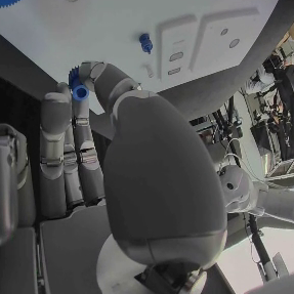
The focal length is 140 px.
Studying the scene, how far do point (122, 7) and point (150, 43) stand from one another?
0.051m

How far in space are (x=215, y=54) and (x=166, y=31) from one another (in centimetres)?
13.4

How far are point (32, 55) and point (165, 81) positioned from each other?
23.4cm

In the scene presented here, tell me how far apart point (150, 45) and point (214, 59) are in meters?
0.165

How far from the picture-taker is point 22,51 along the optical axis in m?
0.091

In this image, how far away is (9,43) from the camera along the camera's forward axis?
0.254 feet

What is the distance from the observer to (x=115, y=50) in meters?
0.156

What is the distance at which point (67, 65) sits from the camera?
14.5cm

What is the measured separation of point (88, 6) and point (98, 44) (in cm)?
4.6

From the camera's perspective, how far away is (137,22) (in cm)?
12.8

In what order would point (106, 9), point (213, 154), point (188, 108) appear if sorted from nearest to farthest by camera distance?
point (106, 9)
point (188, 108)
point (213, 154)

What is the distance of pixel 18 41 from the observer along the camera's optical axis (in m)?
0.079

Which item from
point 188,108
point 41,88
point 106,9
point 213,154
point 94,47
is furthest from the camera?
point 213,154

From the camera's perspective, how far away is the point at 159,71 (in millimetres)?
234

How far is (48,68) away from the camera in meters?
0.133

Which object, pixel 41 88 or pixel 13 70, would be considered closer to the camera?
pixel 13 70

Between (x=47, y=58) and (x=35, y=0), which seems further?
(x=47, y=58)

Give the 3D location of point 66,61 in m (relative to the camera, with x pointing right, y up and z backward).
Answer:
(-0.098, 0.086, -0.138)

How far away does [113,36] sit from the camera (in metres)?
0.134

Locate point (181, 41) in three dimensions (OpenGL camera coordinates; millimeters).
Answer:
(55, 114, -170)

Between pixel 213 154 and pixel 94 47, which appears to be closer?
pixel 94 47

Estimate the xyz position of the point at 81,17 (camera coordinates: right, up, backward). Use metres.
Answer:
(-0.058, 0.100, -0.096)

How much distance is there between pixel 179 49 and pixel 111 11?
11.5 centimetres
